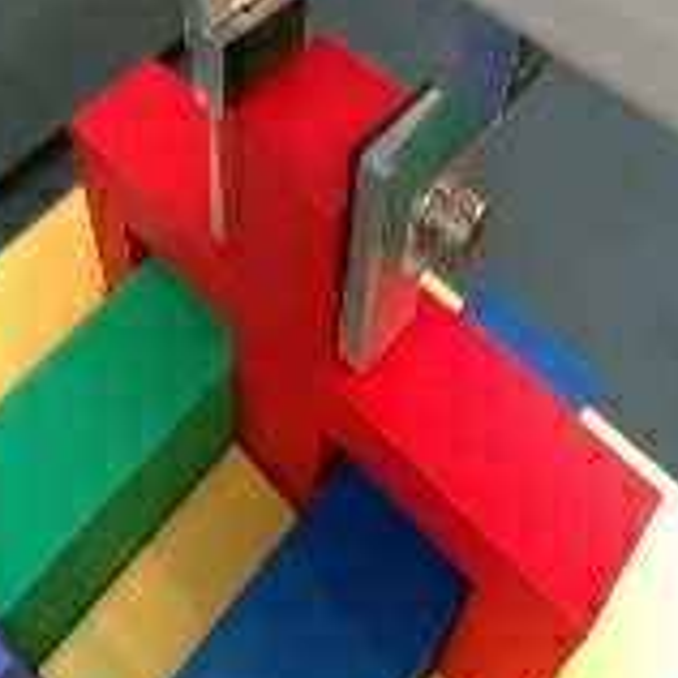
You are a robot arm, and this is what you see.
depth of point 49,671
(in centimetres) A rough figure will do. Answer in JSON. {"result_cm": 16}
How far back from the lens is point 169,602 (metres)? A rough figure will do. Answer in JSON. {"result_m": 0.17}
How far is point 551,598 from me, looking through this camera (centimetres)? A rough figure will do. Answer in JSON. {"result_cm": 12}
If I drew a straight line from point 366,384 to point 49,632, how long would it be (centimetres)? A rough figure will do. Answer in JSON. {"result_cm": 9}
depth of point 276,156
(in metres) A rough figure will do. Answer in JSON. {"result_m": 0.13}
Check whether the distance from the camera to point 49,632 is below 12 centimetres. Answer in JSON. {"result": false}
